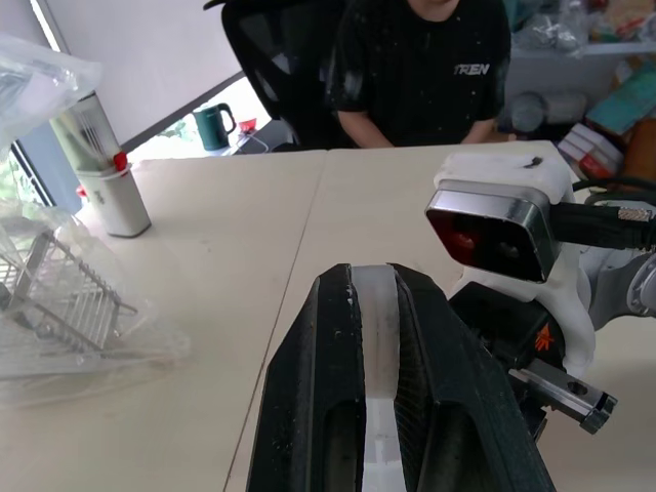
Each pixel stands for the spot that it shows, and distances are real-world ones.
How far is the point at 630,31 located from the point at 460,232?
5.198 feet

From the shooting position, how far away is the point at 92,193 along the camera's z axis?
0.52 m

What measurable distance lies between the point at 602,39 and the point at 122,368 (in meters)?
1.65

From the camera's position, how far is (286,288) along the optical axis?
0.45 metres

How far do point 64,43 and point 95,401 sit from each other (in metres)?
0.89

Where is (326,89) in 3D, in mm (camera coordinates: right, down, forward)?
(-5, -422, 1067)

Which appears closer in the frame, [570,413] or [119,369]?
[570,413]

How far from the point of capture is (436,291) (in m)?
0.08

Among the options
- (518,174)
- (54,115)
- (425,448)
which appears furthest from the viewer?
(54,115)

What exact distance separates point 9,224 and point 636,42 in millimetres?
1682

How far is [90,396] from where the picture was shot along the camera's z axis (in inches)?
13.70

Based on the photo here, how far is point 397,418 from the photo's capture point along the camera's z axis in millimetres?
84

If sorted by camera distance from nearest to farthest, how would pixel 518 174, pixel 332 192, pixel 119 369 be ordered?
pixel 518 174 < pixel 119 369 < pixel 332 192

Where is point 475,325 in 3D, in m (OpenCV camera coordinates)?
(0.057, 0.030, 0.158)

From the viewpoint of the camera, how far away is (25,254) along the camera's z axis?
0.937ft

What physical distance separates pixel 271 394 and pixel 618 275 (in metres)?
0.22

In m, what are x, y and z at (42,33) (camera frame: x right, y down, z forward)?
(-0.619, -0.468, 0.861)

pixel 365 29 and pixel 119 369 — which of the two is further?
pixel 365 29

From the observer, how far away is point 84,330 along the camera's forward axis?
334 millimetres

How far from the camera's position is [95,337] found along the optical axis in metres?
0.34

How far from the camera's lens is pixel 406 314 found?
7.8 centimetres

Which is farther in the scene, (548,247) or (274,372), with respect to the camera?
(548,247)

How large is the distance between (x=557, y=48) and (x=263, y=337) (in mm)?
1465
